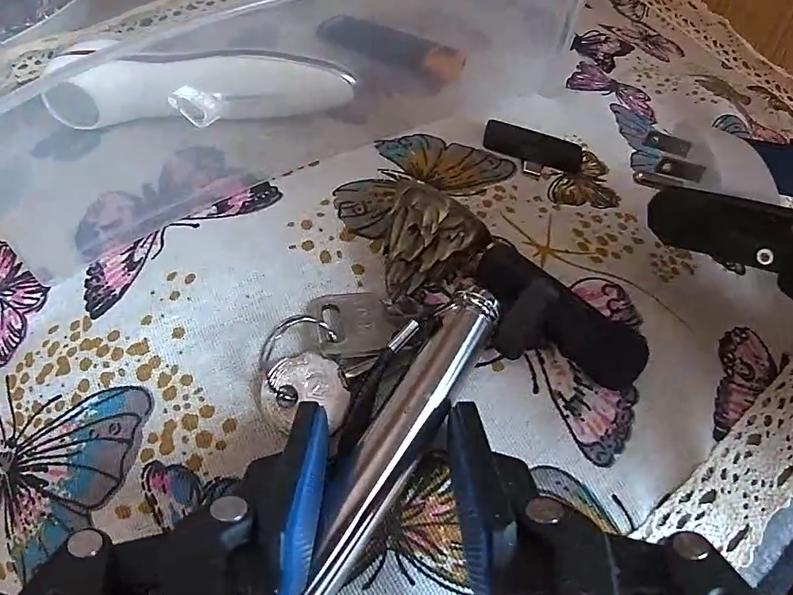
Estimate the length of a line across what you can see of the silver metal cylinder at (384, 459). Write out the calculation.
Real size ≈ 1.4 cm
Edges: (357, 444), (409, 473)
Size in pixels = √((409 - 357)² + (473 - 444)²) = 60 px
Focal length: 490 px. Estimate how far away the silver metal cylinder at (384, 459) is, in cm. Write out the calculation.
Distance from the camera = focal length × real size / size in pixels = 490 × 1.4 / 60 = 11.4 cm
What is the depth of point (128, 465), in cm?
11.5
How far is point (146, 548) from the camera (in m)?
0.067
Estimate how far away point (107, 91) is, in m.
0.108
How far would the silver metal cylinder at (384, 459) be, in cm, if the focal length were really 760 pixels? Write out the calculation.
Distance from the camera = focal length × real size / size in pixels = 760 × 1.4 / 60 = 17.7 cm
